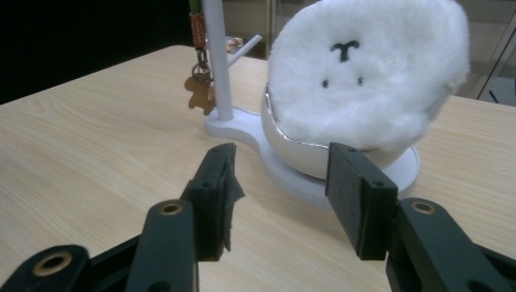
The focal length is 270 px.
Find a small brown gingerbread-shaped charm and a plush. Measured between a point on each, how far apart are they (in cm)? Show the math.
Small brown gingerbread-shaped charm: pixel (201, 88), depth: about 31.6 cm
Plush: pixel (370, 57), depth: about 19.1 cm
Offset in the image plane: about 14.9 cm
Depth offset = 31.6 - 19.1 = 12.5 cm
Total distance = sqrt(offset in the image plane^2 + depth offset^2) = sqrt(14.9^2 + 12.5^2) = 19.4 cm
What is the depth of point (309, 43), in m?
0.218
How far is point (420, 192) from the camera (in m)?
0.252
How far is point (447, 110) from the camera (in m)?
0.379
